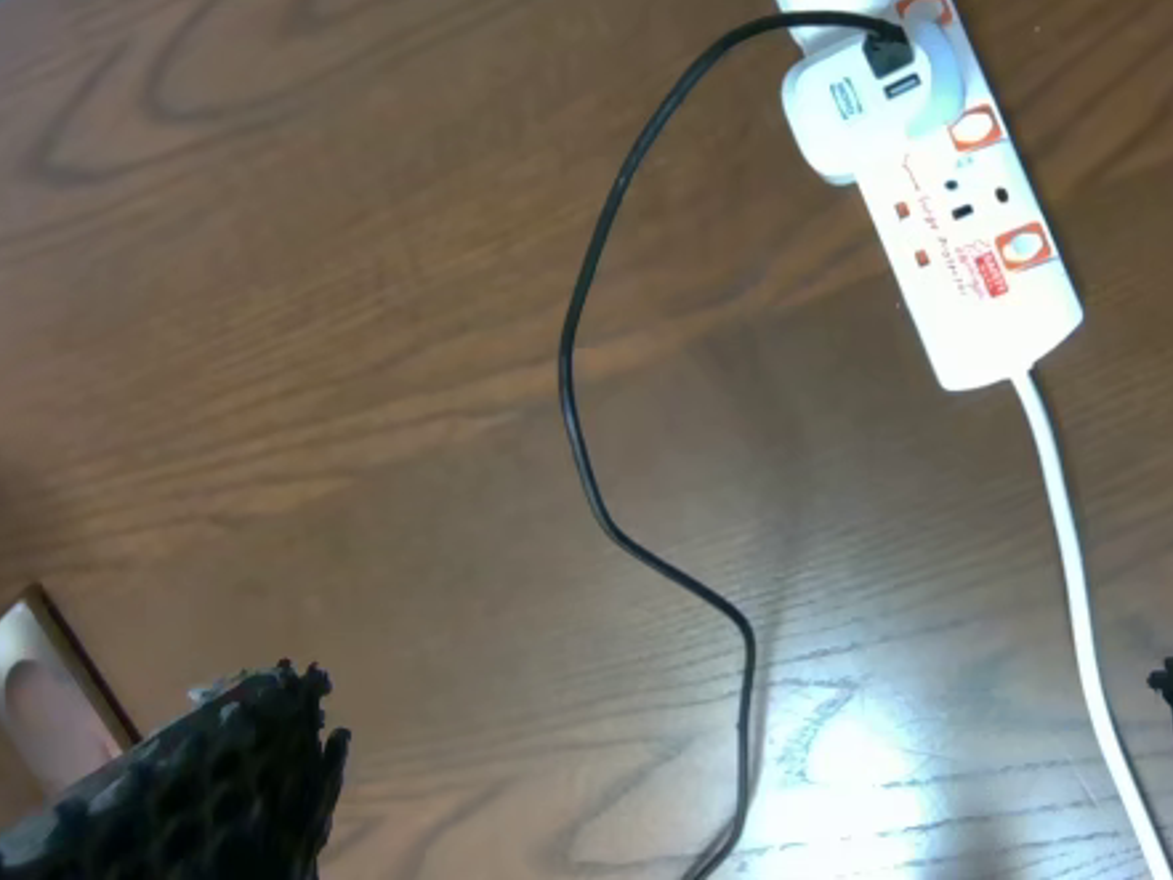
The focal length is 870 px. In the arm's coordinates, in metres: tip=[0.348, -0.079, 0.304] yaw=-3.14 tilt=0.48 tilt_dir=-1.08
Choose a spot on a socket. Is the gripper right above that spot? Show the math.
Socket: at (953, 216)
Where the gripper would land: (880, 470)
Error right in the picture ≈ 0.031 m
Error up in the picture ≈ 0.111 m
Picture right, in the arm's axes = (cos(yaw), sin(yaw)) = (cos(-3.14), sin(-3.14)) = (-1.000, -0.002)
Picture up, in the arm's axes = (-sin(yaw), cos(yaw)) = (0.002, -1.000)
Move = error right · picture right + error up · picture up = 0.031 · (-1.000, -0.002) + 0.111 · (0.002, -1.000) = (-0.031, -0.111) m
Target = tip + move = (0.348, -0.079) + (-0.031, -0.111) = (0.317, -0.190) m
Distance to move = √((-0.031)² + (-0.111)²) = 0.115 m
Lined up (within 0.02 m)? 0.115 ≥ 0.02, so no
